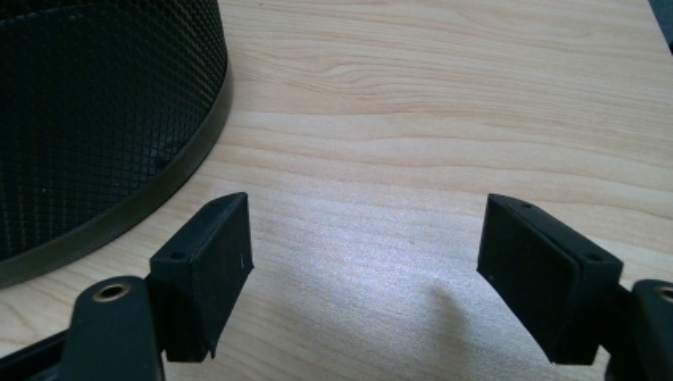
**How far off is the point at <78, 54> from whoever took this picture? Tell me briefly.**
I'd estimate 8.7 centimetres.

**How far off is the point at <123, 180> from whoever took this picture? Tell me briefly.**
I'd estimate 11.4 centimetres.

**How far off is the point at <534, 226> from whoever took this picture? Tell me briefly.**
I'd estimate 7.5 centimetres.

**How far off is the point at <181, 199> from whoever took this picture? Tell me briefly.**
I'd estimate 13.6 centimetres.

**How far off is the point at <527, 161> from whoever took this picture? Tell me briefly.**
I'd estimate 14.7 centimetres.

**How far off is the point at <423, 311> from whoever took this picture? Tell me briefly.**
I'd estimate 11.2 centimetres.

